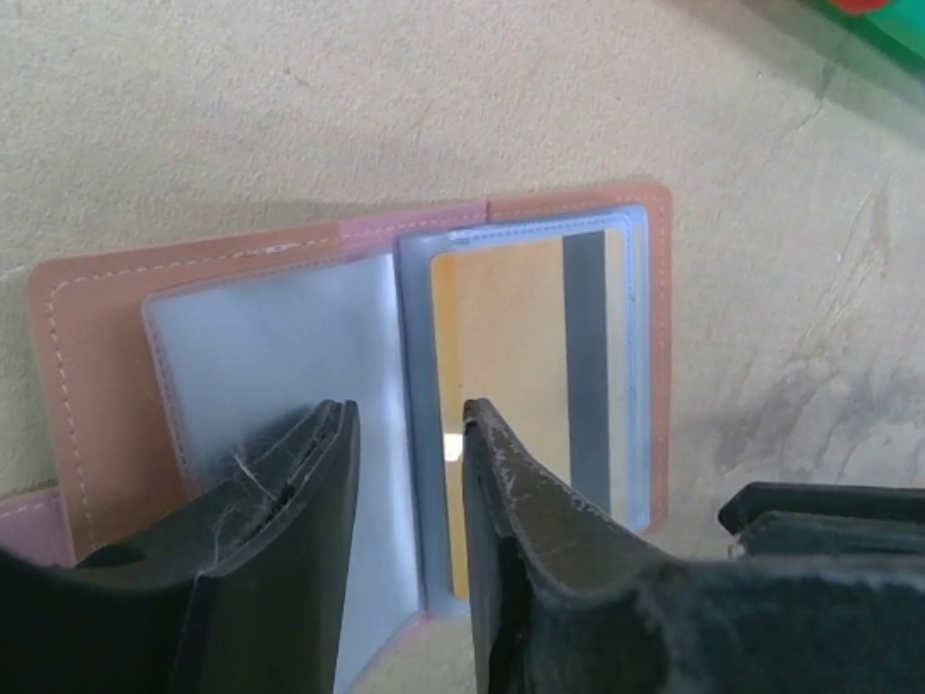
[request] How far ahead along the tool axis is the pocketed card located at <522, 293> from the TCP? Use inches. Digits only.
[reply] 1.3
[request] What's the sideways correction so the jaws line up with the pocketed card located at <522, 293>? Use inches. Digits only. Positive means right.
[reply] 1.0
